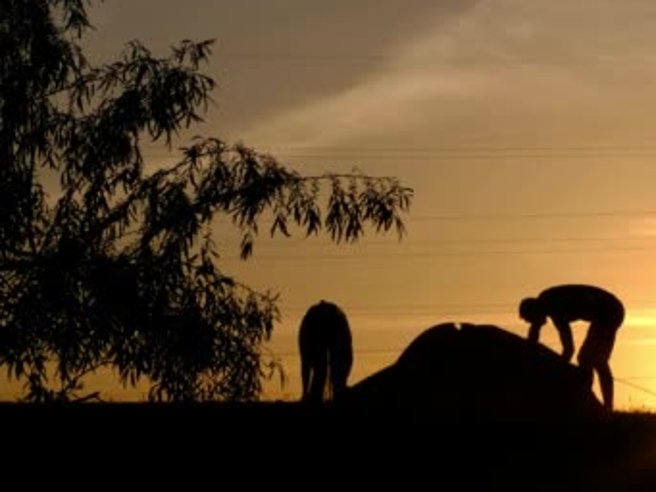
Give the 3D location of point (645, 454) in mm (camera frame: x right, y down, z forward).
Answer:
(3862, 2545, 18018)

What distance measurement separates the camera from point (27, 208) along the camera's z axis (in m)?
23.1

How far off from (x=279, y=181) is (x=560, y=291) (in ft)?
15.1

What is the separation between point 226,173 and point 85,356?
347 cm

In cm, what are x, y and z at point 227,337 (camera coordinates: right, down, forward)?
(-153, 140, 2305)

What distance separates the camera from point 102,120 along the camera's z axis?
23.8m

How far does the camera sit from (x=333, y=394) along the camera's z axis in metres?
23.1

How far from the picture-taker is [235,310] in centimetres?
2307

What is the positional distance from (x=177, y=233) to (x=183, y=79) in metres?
2.66

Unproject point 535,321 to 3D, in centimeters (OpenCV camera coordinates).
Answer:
(320, 117, 2292)

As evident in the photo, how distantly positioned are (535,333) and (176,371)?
5.59 meters

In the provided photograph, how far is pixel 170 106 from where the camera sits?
77.6 feet

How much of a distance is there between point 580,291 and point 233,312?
532 centimetres

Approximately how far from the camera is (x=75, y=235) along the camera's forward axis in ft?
75.1

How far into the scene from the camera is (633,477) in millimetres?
16792

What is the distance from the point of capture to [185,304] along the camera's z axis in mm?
22681

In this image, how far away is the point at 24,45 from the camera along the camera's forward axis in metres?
24.4
